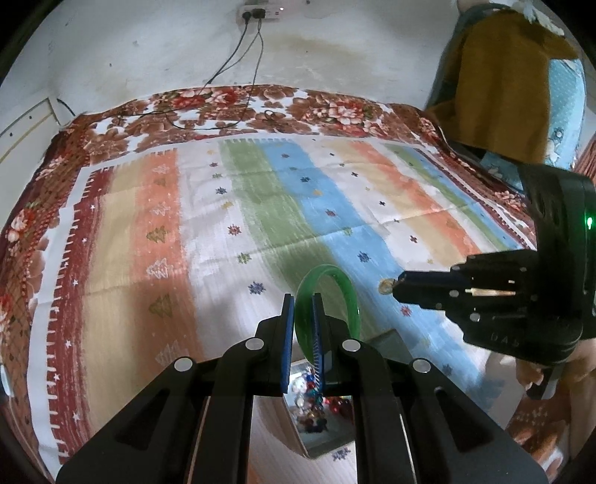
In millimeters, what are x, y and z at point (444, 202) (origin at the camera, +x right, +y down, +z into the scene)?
(445, -136, 607)

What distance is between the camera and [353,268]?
1.204 feet

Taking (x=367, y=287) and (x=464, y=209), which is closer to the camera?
(x=367, y=287)

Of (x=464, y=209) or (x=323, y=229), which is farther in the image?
(x=464, y=209)

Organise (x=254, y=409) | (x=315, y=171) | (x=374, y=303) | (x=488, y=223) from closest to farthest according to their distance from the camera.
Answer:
(x=254, y=409)
(x=374, y=303)
(x=315, y=171)
(x=488, y=223)

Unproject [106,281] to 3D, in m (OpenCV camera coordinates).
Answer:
(-0.295, 0.054, 0.249)

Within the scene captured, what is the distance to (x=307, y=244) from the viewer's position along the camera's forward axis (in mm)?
384

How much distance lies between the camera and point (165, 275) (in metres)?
0.286

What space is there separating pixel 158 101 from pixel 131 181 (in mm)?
544

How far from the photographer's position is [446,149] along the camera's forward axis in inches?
38.54

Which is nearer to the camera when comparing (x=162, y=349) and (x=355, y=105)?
(x=162, y=349)

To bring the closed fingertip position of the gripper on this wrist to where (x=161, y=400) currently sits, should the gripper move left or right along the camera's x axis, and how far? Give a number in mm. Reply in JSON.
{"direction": "left", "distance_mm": 44}

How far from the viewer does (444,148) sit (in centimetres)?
98.4

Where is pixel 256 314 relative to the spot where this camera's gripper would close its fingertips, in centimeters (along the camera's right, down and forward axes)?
(-5.8, 5.2, 15.0)

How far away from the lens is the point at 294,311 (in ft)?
0.397

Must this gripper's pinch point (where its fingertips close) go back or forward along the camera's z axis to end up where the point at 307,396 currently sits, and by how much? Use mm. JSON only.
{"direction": "forward", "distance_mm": 87}

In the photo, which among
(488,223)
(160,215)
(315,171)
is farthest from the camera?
(488,223)

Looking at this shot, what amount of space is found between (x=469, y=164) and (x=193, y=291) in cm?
130.1

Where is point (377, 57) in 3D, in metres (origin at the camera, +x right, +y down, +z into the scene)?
(0.408, -1.014, 0.868)

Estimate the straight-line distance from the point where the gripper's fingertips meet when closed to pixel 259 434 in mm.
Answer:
175

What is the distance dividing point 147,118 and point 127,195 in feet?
1.450

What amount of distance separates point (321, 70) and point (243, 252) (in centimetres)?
102.5

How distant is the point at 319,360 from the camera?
74 mm

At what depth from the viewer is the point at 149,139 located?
1.735 feet

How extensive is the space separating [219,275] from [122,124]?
2.396 feet

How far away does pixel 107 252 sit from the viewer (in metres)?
0.280

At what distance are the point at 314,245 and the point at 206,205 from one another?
0.211m
